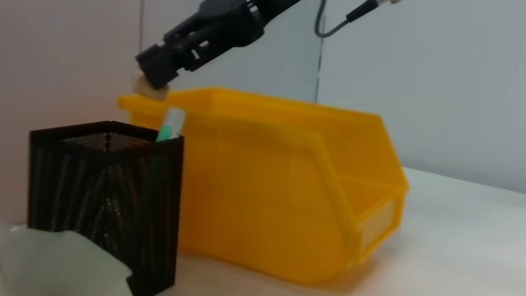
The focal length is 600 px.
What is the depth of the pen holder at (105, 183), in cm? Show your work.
Real span ≈ 9.7 cm
Opposite edges: (28, 206), (178, 215)
Apparent span = √((178 − 28)² + (215 − 206)²) = 150 px
Distance = focal length × real span ÷ apparent span = 600 × 9.7 ÷ 150 = 38.8 cm
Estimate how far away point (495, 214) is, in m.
0.70
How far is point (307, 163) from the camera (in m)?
0.43
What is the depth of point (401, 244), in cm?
56.7
